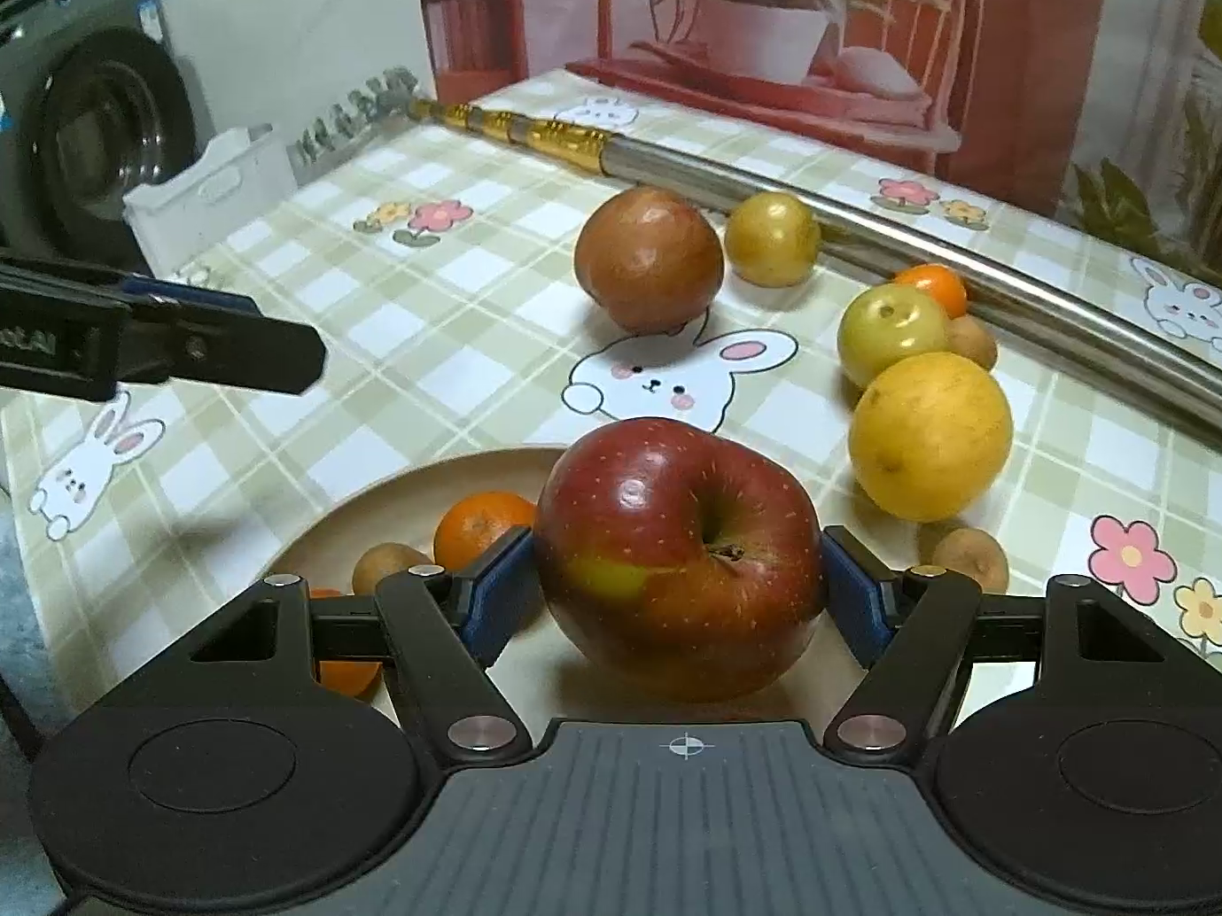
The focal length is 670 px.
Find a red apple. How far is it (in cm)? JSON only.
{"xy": [676, 546], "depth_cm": 11.3}
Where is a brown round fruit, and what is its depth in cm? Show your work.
Position in the image: (647, 250)
Opposite edges: (599, 207), (702, 313)
Apparent size = sqrt((702 - 599)^2 + (313 - 207)^2) = 148 px
Physical size ≈ 6.4 cm
Distance = focal length * physical size / apparent size = 670 * 6.4 / 148 = 29.0 cm
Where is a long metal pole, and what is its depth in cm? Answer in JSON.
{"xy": [1105, 350], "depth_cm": 26.1}
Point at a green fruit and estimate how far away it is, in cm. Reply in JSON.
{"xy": [893, 322], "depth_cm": 24.5}
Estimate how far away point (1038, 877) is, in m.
0.035
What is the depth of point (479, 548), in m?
0.183
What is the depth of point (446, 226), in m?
0.381
